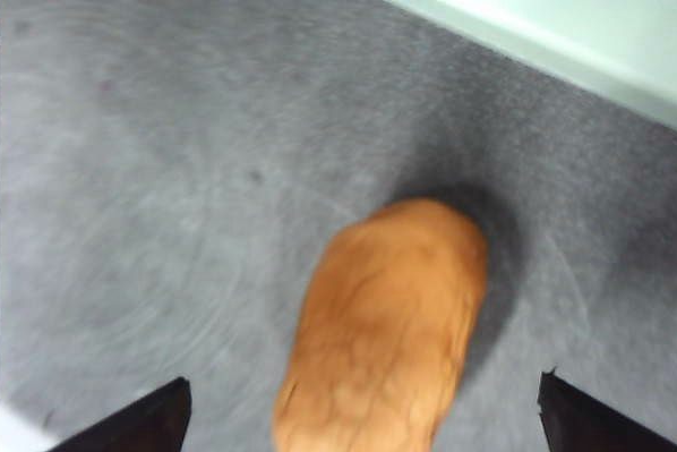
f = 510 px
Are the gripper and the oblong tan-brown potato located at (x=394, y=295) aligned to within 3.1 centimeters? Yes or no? Yes.
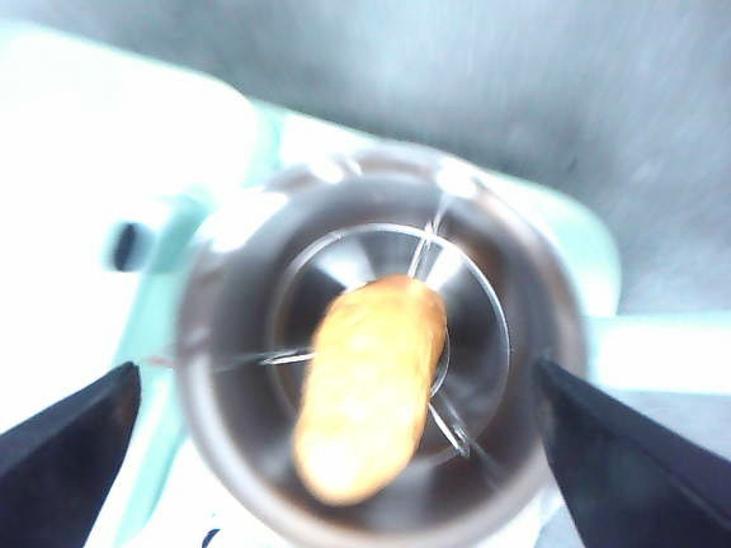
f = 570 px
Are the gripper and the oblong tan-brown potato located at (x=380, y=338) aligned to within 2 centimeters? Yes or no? No.
